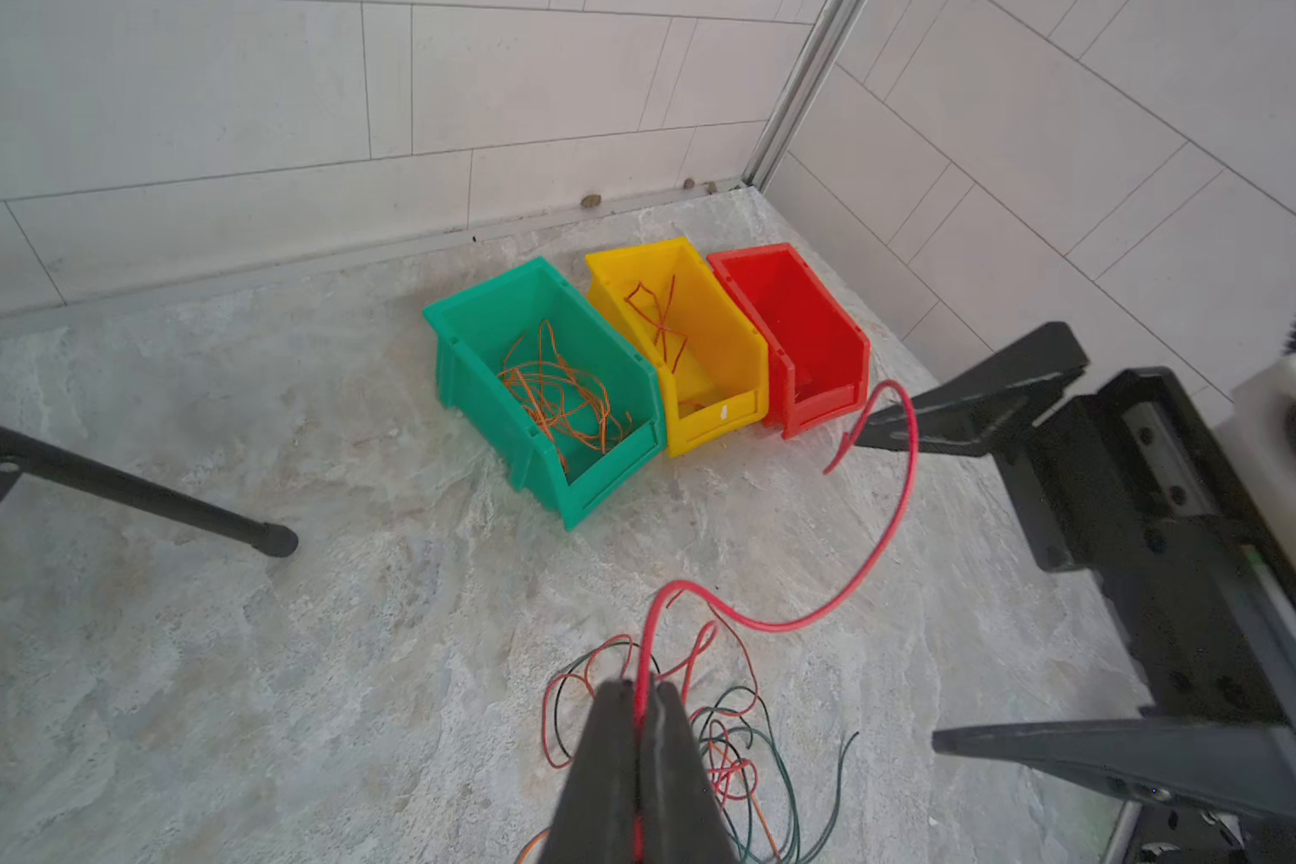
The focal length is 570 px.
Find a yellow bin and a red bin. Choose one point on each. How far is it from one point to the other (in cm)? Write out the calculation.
Yellow bin: at (703, 347), depth ≈ 56.3 cm
Red bin: at (815, 340), depth ≈ 59.7 cm
Gap in the image plane ≈ 12.3 cm
Depth gap = 59.7 − 56.3 = 3.4 cm
Total distance = √(gap in the image plane² + depth gap²) = √(12.3² + 3.4²) = 12.8 cm
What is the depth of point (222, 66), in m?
0.39
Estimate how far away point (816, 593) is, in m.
0.47
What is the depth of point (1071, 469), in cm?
21.8
